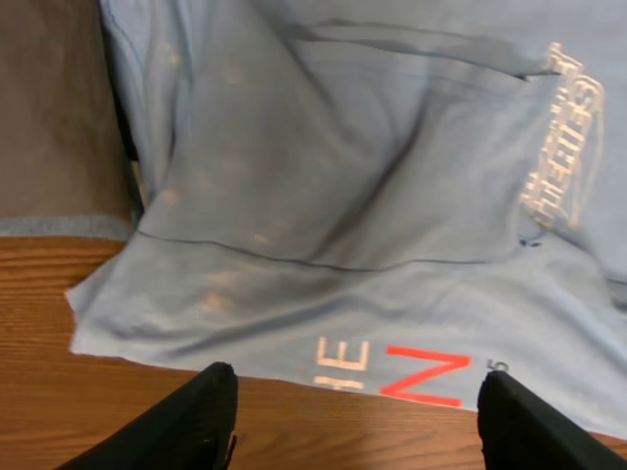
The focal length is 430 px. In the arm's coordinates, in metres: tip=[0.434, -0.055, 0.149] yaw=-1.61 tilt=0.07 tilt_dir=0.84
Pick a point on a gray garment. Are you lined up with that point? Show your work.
Gray garment: at (401, 222)
Going straight down, the gripper lands at: (374, 186)
Gap right in the picture: about 0.016 m
Gap up in the picture: about -0.021 m
Picture right, in the arm's axes = (cos(yaw), sin(yaw)) = (cos(-1.61), sin(-1.61)) = (-0.039, -0.999)
Picture up, in the arm's axes = (-sin(yaw), cos(yaw)) = (0.999, -0.039)
Move = gap right * picture right + gap up * picture up = 0.016 * (-0.039, -0.999) + (-0.021) * (0.999, -0.039) = (-0.022, -0.015) m
Target = tip + move = (0.434, -0.055) + (-0.022, -0.015) = (0.412, -0.070) m
Length of the move = sqrt((-0.022)^2 + (-0.015)^2) = 0.027 m
Lined up (within 0.02 m)? 0.027 >= 0.02, so no
